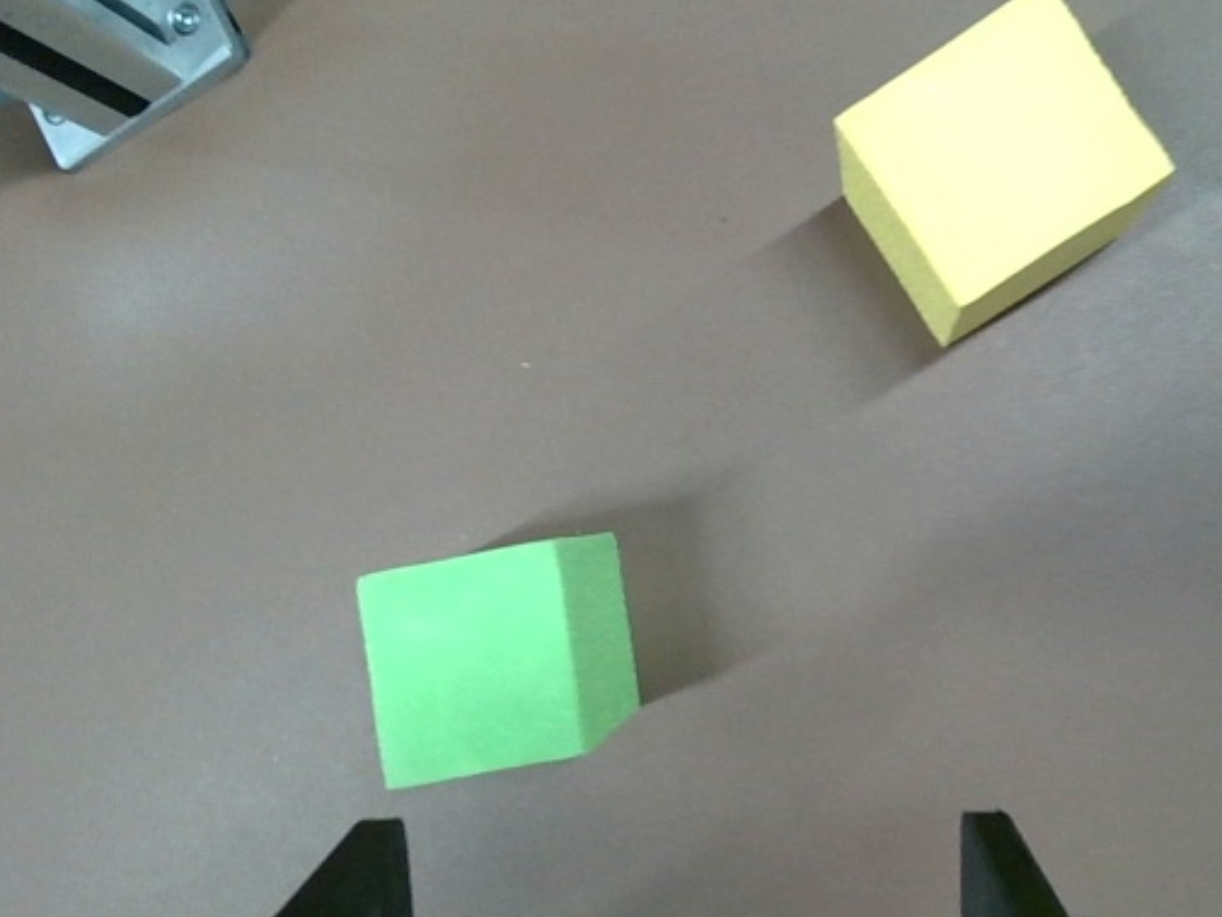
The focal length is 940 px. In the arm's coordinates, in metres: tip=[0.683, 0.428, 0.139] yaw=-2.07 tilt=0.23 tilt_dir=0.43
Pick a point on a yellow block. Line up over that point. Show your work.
Yellow block: pixel (1003, 158)
Where the gripper would land: (793, 684)
Error right in the image ≈ 0.064 m
Error up in the image ≈ 0.144 m
Image right, in the arm's axes = (cos(yaw), sin(yaw)) = (cos(-2.07), sin(-2.07)) = (-0.479, -0.878)
Image up, in the arm's axes = (-sin(yaw), cos(yaw)) = (0.878, -0.479)
Move = error right × image right + error up × image up = 0.064 × (-0.479, -0.878) + 0.144 × (0.878, -0.479) = (0.096, -0.125) m
Goal = tip + move = (0.683, 0.428) + (0.096, -0.125) = (0.779, 0.303) m
Length of the move = √(0.096² + (-0.125)²) = 0.158 m
Lined up before the move (within 0.02 m)? 0.158 ≥ 0.02, so no
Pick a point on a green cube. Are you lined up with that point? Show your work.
Green cube: pixel (497, 649)
Where the gripper would land: (793, 684)
Error right in the image ≈ -0.072 m
Error up in the image ≈ 0.019 m
Image right, in the arm's axes = (cos(yaw), sin(yaw)) = (cos(-2.07), sin(-2.07)) = (-0.479, -0.878)
Image up, in the arm's axes = (-sin(yaw), cos(yaw)) = (0.878, -0.479)
Move = error right × image right + error up × image up = -0.072 × (-0.479, -0.878) + 0.019 × (0.878, -0.479) = (0.051, 0.054) m
Goal = tip + move = (0.683, 0.428) + (0.051, 0.054) = (0.734, 0.482) m
Length of the move = √(0.051² + 0.054²) = 0.074 m
Lined up (within 0.02 m)? 0.074 ≥ 0.02, so no
